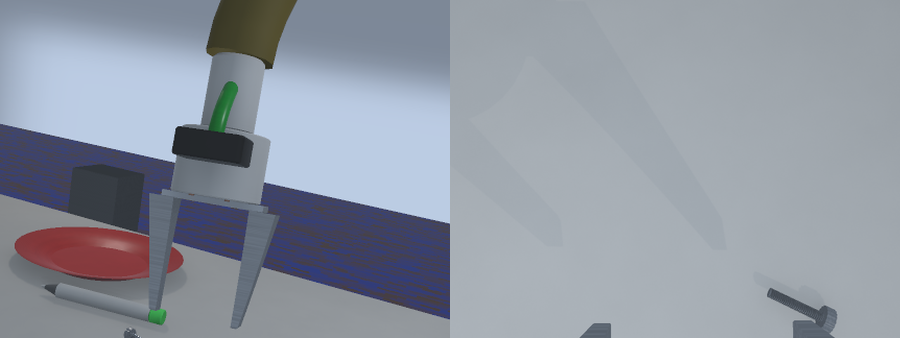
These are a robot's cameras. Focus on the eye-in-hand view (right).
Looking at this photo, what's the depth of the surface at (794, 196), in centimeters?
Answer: 18.7 centimeters
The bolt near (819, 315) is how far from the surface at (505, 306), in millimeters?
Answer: 158 millimeters
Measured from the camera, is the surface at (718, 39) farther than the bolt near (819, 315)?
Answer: yes
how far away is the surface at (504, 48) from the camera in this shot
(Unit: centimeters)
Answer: 21.1 centimeters
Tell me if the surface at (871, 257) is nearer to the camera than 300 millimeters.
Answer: yes
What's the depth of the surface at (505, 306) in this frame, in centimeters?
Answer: 18.0 centimeters
